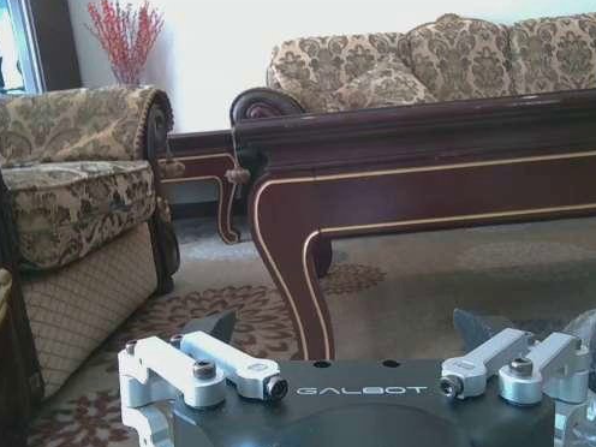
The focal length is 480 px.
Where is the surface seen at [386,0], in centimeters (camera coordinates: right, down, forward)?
(51.3, -129.5, 268.8)

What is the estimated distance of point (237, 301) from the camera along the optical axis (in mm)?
1441

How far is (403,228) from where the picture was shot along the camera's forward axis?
0.822 meters

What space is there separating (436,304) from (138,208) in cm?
81.1

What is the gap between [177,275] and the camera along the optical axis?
176.6 centimetres

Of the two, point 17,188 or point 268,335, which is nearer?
point 17,188

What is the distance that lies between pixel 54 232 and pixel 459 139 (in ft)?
2.433

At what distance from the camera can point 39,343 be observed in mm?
885

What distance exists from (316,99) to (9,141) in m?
1.166

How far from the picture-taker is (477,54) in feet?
7.970

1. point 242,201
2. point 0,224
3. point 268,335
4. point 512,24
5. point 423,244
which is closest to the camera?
point 0,224

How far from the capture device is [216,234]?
93.74 inches

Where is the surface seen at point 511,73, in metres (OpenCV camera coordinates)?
(1.134, -0.796, 2.437)

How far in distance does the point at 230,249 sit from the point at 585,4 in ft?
8.105

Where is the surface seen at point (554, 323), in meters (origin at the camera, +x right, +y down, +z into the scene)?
(0.588, 0.230, 1.060)

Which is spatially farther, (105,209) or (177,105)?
(177,105)

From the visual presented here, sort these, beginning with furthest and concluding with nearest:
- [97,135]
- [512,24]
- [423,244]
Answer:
1. [512,24]
2. [423,244]
3. [97,135]

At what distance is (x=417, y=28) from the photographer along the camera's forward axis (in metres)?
2.545

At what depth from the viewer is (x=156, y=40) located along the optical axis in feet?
9.190

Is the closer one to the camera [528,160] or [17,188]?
[528,160]

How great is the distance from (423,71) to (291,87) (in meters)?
0.828

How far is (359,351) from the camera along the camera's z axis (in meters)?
1.041

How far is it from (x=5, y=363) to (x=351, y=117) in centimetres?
67.1
